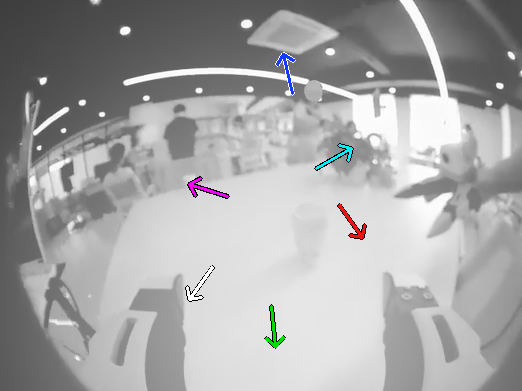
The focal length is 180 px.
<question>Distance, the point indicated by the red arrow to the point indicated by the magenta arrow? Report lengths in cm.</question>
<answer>approx. 82.5 cm</answer>
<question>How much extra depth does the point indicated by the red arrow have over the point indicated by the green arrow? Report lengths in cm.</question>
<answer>approx. 21.5 cm</answer>
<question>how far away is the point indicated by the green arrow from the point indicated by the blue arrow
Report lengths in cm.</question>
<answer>approx. 421.7 cm</answer>
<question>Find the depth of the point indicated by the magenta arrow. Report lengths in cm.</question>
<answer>approx. 88.4 cm</answer>
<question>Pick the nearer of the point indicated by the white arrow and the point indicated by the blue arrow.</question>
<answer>the point indicated by the white arrow</answer>
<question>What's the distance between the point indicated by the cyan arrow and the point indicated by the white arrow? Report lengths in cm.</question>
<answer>approx. 80.3 cm</answer>
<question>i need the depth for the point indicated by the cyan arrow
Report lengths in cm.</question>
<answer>approx. 70.0 cm</answer>
